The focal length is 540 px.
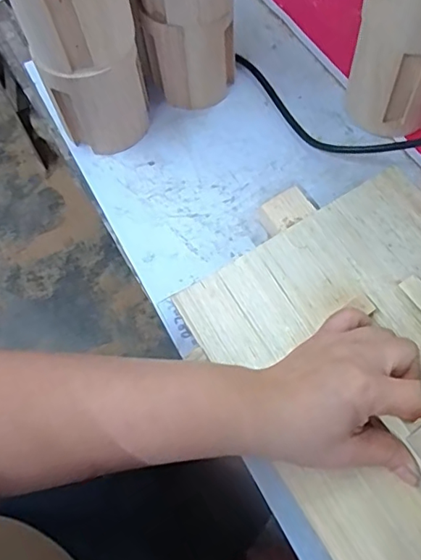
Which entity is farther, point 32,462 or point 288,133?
point 288,133

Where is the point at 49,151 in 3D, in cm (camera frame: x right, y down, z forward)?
(-38.9, -31.8, 132.6)

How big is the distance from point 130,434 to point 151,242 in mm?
184

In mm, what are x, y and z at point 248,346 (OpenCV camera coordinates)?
(27, 44, 379)

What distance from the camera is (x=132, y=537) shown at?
0.41 meters

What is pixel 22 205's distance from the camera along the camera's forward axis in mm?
1276

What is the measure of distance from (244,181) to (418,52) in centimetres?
17.4

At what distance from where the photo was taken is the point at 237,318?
38.8 cm

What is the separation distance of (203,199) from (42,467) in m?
0.24

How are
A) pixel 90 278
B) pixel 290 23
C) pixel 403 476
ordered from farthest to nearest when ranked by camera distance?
pixel 90 278 → pixel 290 23 → pixel 403 476

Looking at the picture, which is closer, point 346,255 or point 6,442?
point 6,442

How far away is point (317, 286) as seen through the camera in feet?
1.28

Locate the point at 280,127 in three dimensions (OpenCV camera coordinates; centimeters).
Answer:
(6.5, -14.3, 48.7)

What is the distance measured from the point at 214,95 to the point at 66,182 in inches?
34.32

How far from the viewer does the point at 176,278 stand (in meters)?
0.43

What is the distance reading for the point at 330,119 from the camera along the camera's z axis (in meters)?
0.49

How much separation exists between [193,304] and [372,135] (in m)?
0.23

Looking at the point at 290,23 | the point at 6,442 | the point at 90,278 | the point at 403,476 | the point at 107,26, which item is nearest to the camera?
the point at 6,442

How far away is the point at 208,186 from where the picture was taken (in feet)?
1.53

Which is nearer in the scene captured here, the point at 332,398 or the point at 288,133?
the point at 332,398

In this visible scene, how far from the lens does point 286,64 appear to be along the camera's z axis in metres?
0.52

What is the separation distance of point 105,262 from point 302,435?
3.121ft

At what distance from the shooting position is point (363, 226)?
1.343 ft
